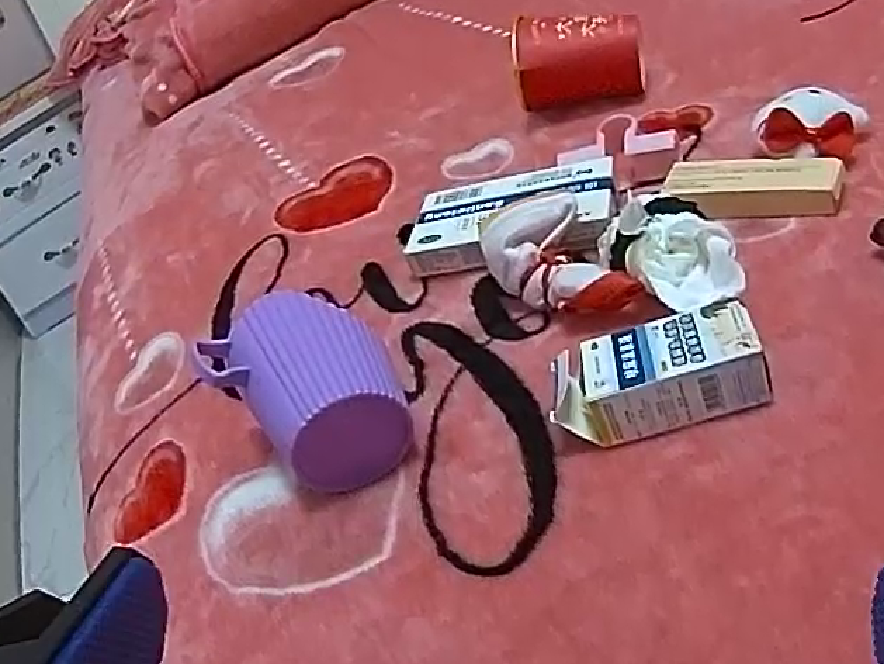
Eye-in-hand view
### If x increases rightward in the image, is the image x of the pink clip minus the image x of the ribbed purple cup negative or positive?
Positive

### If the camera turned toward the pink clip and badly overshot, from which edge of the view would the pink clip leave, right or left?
Left

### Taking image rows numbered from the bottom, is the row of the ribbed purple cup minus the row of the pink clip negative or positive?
Negative

